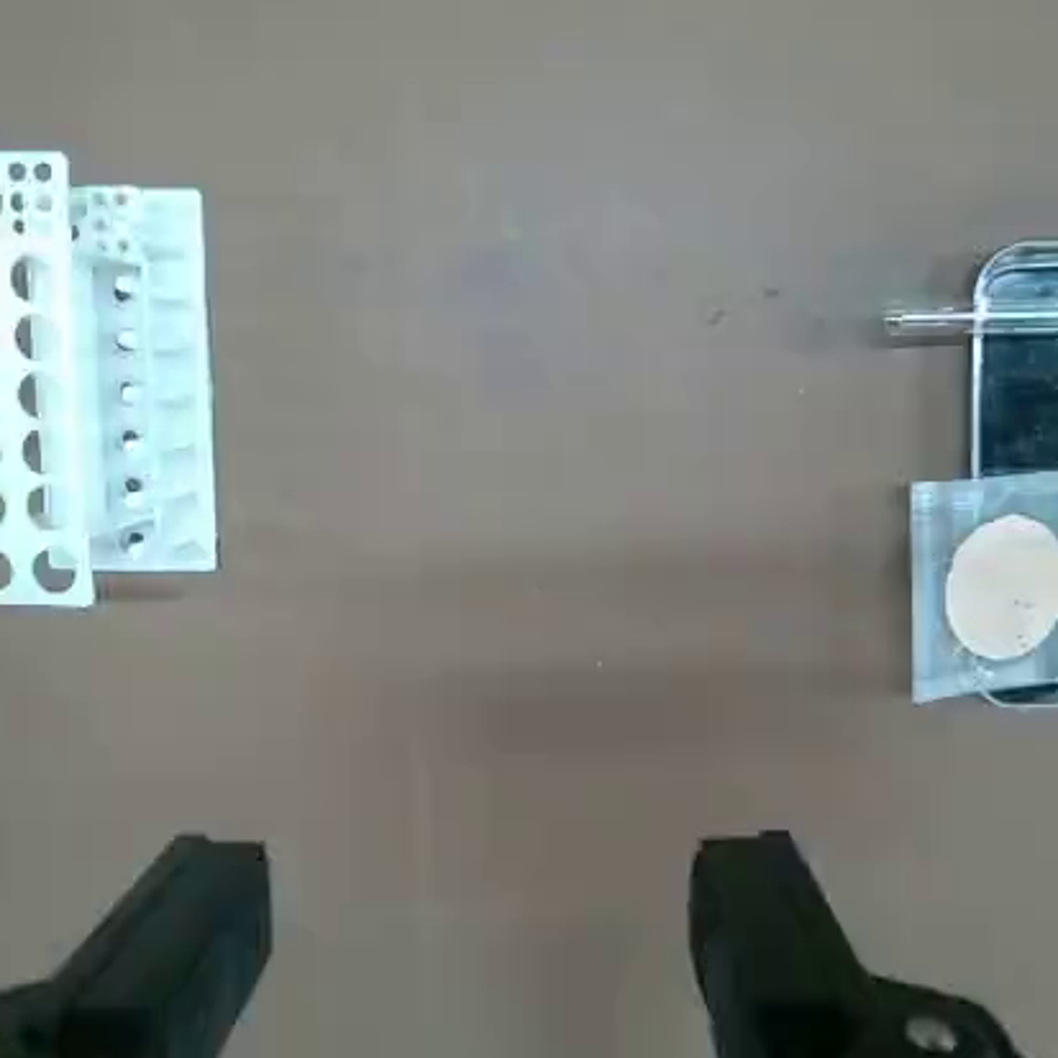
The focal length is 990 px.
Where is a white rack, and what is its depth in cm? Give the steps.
Location: (67, 290)
Edges: (60, 153), (83, 606)
Size in pixels = √((83 - 60)² + (606 - 153)²) = 454 px
True size ≈ 22.0 cm
Distance from the camera = focal length · true size / size in pixels = 990 · 22.0 / 454 = 48.0 cm
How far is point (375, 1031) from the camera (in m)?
0.645
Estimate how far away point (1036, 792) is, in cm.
60.3
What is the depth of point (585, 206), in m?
0.552
